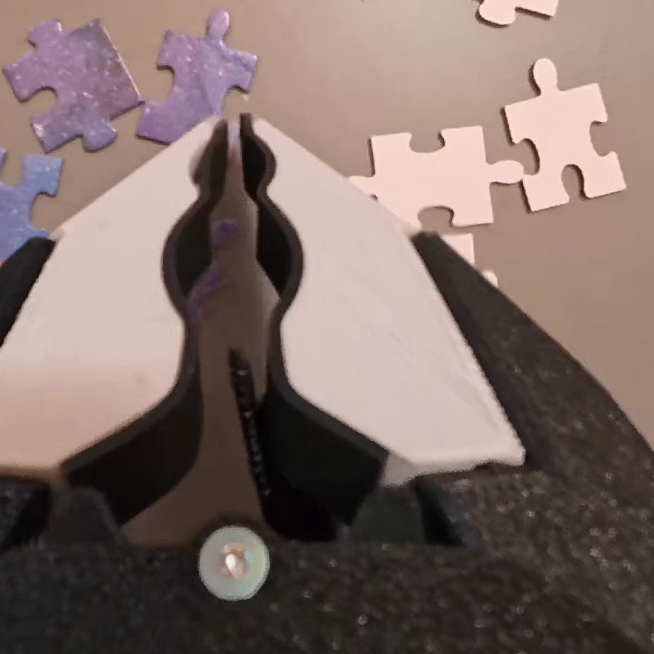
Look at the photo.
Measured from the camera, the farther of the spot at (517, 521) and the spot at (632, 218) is the spot at (632, 218).
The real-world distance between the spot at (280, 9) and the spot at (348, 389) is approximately 12 centimetres.
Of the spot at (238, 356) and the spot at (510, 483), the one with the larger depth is the spot at (238, 356).
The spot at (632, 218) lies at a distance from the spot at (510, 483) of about 13 centimetres.
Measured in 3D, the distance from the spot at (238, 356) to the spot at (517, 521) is 11 centimetres.
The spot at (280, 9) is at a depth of 15 centimetres.
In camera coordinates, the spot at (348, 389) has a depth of 8 centimetres.
